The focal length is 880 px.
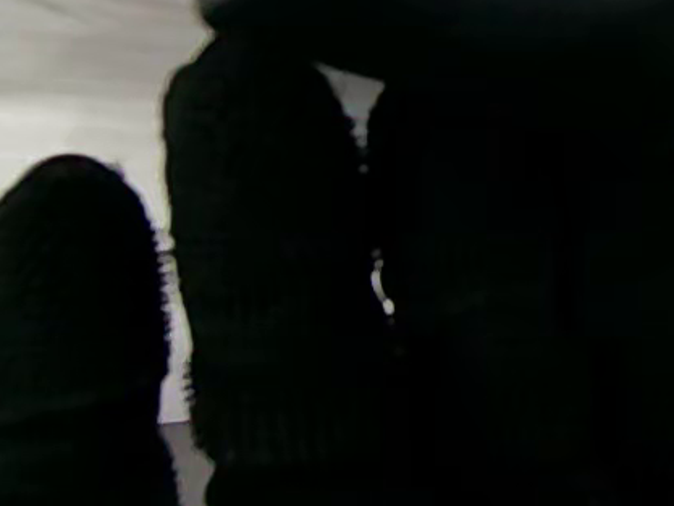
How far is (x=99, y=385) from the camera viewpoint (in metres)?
0.10

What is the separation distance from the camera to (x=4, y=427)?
97 millimetres

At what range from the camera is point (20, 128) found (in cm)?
11.6

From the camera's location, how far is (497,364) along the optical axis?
0.277 feet

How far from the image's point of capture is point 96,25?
9.2 centimetres

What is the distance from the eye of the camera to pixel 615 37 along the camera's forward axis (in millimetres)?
76

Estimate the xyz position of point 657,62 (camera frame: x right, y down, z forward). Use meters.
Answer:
(0.031, -0.018, 0.080)

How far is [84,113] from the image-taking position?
112mm

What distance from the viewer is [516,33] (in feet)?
0.24

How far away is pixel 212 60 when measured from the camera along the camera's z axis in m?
0.08
